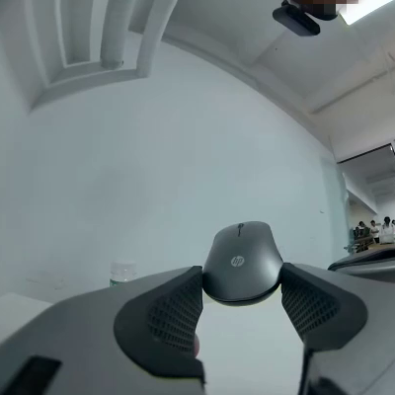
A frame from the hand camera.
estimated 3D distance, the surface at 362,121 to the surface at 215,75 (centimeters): 258.8
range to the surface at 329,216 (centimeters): 123.0
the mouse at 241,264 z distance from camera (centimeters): 9.1
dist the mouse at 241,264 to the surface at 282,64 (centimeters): 287.8
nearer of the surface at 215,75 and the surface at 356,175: surface at 215,75
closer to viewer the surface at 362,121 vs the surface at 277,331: surface at 277,331
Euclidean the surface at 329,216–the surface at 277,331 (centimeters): 153.1
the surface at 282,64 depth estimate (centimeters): 159.9
